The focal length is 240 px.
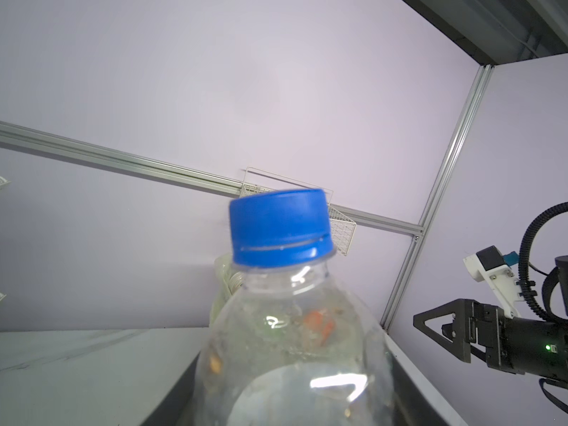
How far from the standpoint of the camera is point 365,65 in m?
0.627

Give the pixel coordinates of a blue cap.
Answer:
[282, 231]

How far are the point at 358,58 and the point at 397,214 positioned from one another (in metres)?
0.488

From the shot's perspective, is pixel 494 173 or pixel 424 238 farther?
pixel 424 238

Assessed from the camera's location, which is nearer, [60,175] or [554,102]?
[60,175]

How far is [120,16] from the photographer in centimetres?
46.2

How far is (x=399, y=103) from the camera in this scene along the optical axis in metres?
0.695

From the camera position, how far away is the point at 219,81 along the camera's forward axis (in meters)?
0.540

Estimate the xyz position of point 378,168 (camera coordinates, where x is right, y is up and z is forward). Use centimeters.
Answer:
(30.2, 13.3, 74.3)

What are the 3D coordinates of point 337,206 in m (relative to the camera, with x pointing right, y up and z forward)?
(0.166, 0.019, 0.729)

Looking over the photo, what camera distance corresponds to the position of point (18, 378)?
1.524 ft

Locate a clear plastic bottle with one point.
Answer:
(294, 351)

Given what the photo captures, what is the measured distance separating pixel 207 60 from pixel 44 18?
265 mm

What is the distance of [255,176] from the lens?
0.628 metres

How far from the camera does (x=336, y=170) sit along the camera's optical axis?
699mm

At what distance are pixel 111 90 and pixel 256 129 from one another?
0.293 meters

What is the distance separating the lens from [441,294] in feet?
2.627

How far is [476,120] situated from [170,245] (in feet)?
3.334

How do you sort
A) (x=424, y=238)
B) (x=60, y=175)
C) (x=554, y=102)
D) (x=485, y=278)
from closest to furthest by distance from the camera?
(x=485, y=278) < (x=60, y=175) < (x=554, y=102) < (x=424, y=238)
